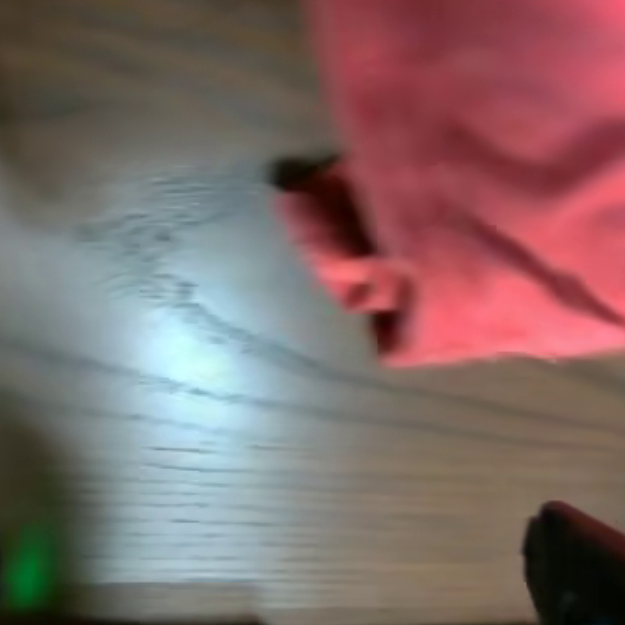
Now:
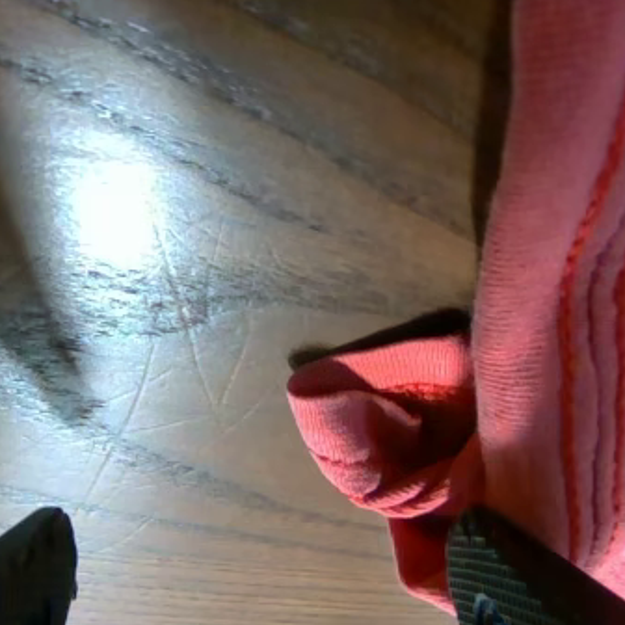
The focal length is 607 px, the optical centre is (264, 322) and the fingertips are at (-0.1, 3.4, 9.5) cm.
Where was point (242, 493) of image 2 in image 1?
[288, 356]
